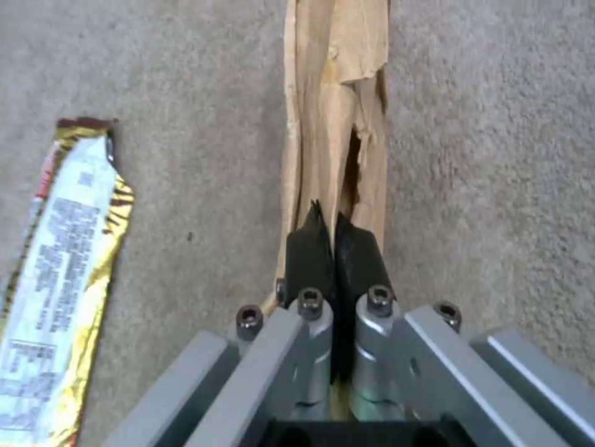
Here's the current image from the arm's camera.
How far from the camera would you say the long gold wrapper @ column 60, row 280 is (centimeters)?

Around 18.5 centimeters

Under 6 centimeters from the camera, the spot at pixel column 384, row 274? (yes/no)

No

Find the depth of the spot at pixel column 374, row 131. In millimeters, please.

Around 136 millimeters

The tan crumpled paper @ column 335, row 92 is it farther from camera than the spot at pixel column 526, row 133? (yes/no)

No

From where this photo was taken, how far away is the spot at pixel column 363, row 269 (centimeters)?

Around 10.7 centimeters

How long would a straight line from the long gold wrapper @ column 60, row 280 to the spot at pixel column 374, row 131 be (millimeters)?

Around 194 millimeters

